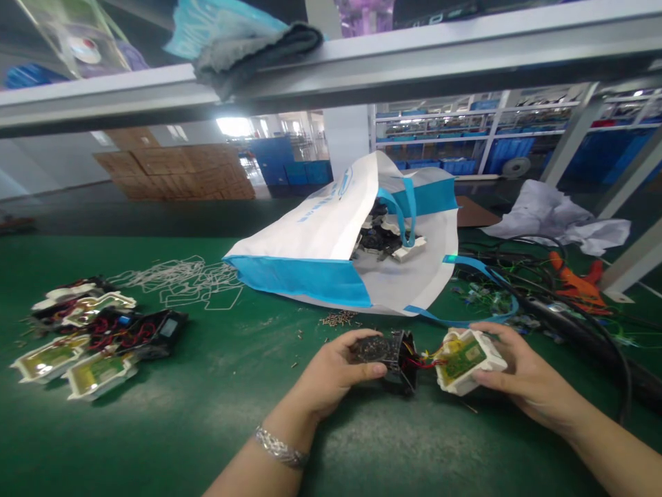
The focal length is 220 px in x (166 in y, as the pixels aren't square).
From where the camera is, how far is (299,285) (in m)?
0.377

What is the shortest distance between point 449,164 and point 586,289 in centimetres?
515.9

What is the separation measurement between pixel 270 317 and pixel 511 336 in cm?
37.8

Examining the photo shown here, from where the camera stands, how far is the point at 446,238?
0.481m

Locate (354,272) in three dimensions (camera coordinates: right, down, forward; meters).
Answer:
(0.030, 0.039, 0.267)

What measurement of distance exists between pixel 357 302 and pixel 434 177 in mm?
392

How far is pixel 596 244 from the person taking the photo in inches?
18.75

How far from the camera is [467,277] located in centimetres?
43.2

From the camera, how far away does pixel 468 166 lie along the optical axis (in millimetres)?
4474

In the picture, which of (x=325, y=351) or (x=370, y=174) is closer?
(x=325, y=351)

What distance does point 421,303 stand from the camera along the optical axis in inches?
15.72

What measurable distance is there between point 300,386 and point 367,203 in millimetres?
296

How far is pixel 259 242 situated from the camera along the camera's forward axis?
1.452 feet

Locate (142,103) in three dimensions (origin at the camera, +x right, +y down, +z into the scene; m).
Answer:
(-0.299, -0.307, 0.378)

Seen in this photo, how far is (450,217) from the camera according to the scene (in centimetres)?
47.1

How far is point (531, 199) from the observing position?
1.783ft

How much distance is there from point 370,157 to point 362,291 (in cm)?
26.9

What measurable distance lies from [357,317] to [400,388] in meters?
0.158

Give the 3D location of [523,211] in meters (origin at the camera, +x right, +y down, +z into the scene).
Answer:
(0.502, -0.129, 0.530)
